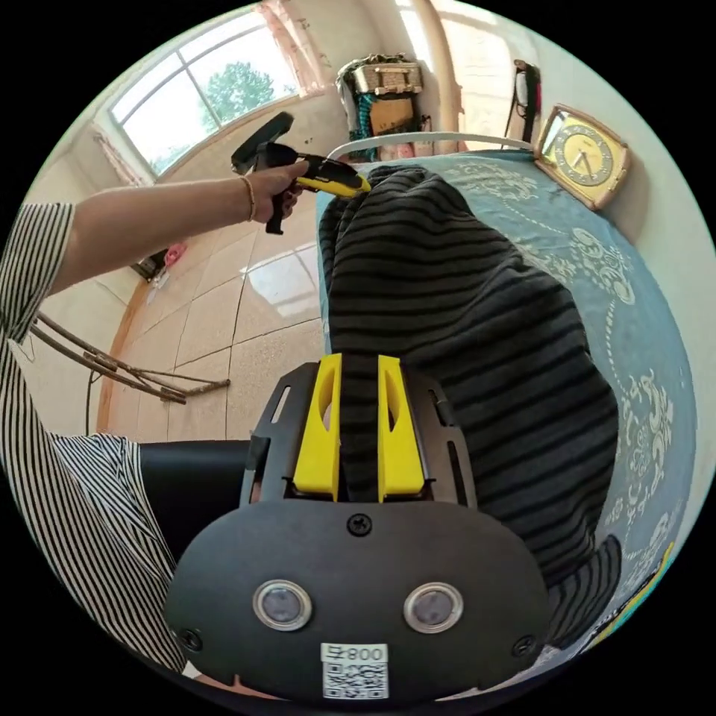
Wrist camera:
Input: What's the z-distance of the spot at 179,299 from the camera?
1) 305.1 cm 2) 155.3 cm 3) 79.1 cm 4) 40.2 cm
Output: 2) 155.3 cm
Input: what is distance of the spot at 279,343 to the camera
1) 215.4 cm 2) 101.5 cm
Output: 2) 101.5 cm
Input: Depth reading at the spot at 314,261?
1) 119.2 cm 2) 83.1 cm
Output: 1) 119.2 cm
